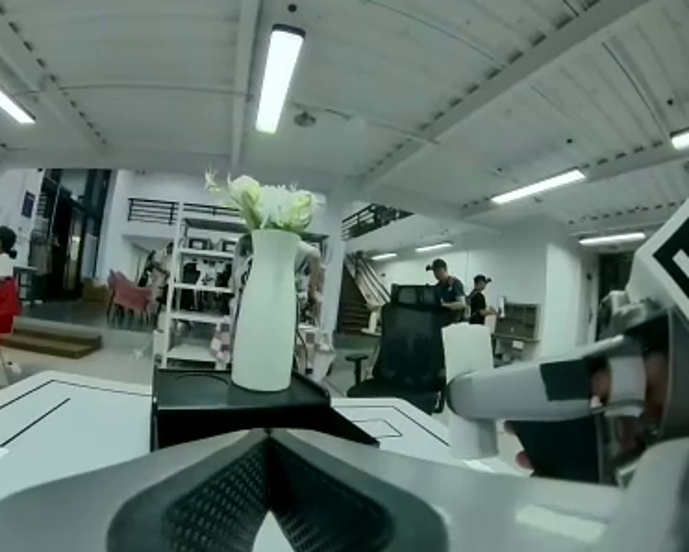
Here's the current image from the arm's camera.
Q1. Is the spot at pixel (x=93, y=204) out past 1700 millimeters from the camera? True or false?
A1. True.

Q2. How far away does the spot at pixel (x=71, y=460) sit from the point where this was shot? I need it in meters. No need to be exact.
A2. Close to 0.17 meters.

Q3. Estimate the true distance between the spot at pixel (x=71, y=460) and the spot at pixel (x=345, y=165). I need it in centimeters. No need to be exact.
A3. Straight line: 419 centimeters.

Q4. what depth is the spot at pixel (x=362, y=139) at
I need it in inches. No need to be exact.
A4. Approximately 128 inches.

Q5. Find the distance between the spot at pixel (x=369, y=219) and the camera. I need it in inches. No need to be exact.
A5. Looks like 216 inches.

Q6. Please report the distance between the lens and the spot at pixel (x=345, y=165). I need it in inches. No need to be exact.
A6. The depth is 155 inches.

